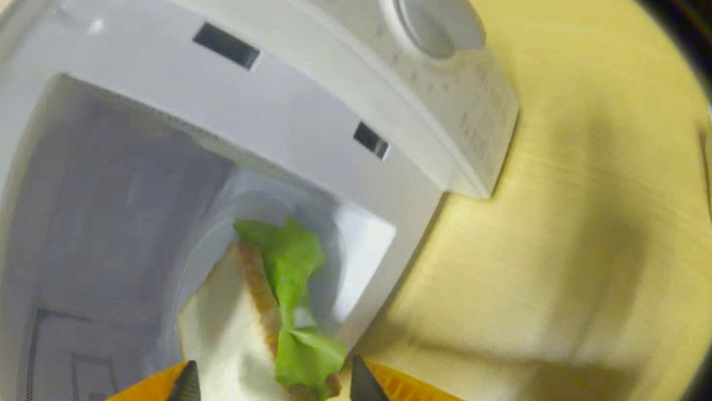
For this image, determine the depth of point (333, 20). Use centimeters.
About 7.8 centimeters from the camera.
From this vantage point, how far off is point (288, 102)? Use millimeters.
Roughly 113 millimeters.
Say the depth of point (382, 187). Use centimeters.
About 16.1 centimeters from the camera.
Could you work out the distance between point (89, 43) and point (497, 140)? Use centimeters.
About 19.0 centimeters, straight-line.
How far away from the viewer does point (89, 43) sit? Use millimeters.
Its depth is about 58 millimeters.
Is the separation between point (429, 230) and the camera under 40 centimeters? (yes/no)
Yes.
